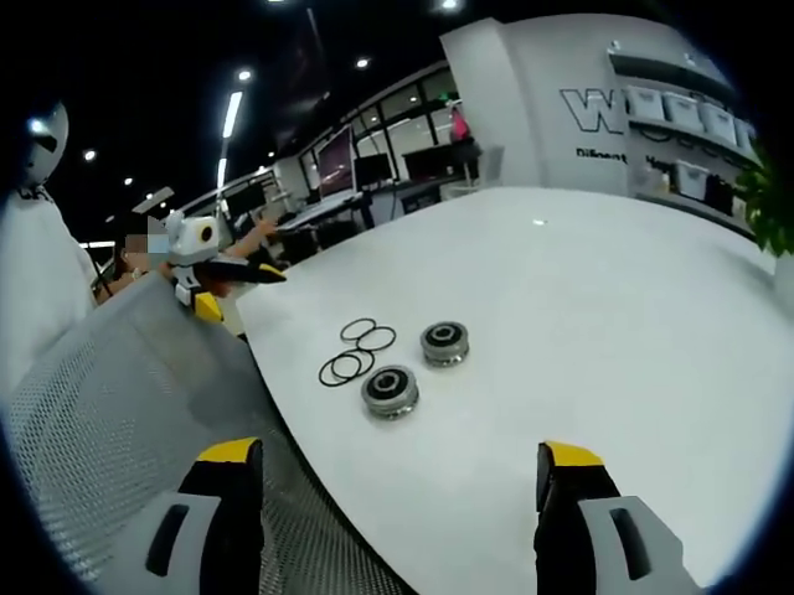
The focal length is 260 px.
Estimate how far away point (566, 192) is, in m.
0.78
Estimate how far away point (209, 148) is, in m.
2.72
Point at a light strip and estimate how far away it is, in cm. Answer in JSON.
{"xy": [227, 130], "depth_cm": 238.3}
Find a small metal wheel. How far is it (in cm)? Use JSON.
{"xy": [390, 391], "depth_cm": 17.8}
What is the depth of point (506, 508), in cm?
10.5
